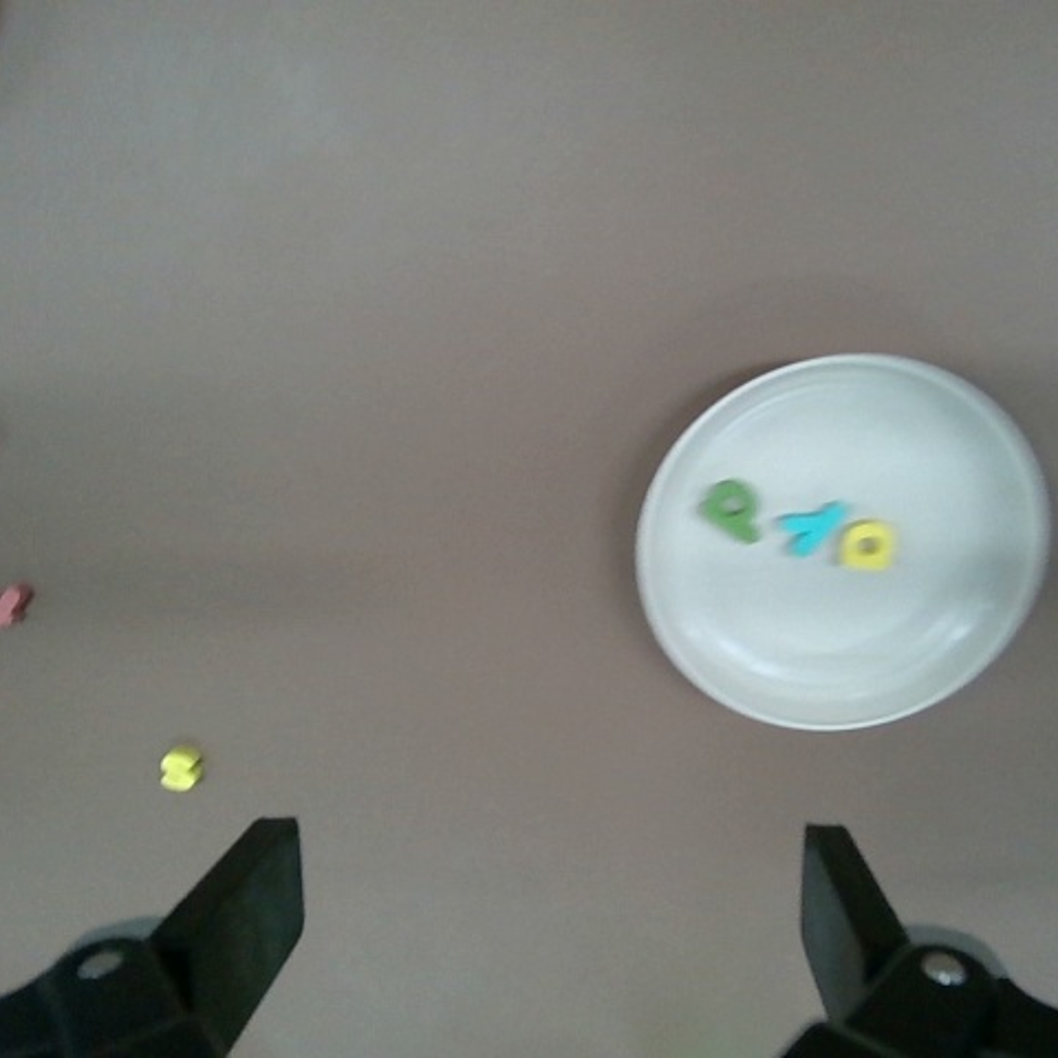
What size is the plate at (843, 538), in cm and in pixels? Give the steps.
True size ≈ 19.9 cm
Edge pixels: (638, 542), (1045, 542)
Apparent size = 1045 - 638 = 407 px
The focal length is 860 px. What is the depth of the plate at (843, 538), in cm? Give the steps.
Depth = focal length * true size / apparent size = 860 * 19.9 / 407 = 42.0 cm
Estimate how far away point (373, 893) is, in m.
0.54
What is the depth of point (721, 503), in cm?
43.6
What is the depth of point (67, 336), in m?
0.43
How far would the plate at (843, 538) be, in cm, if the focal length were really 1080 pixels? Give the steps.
Depth = focal length * true size / apparent size = 1080 * 19.9 / 407 = 52.8 cm
